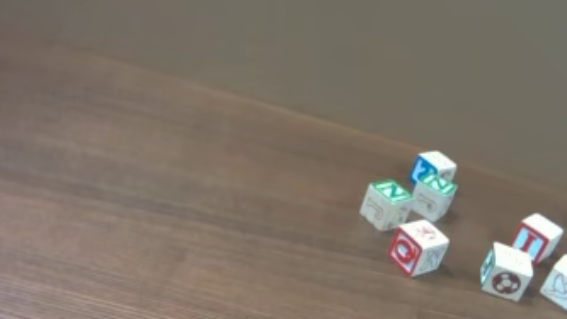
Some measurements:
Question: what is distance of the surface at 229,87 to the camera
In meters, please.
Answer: 0.634m

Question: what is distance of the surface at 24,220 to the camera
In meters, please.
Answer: 0.377m

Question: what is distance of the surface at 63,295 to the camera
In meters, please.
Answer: 0.329m

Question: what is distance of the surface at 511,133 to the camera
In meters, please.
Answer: 0.603m

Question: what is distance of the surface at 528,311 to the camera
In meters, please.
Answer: 0.400m

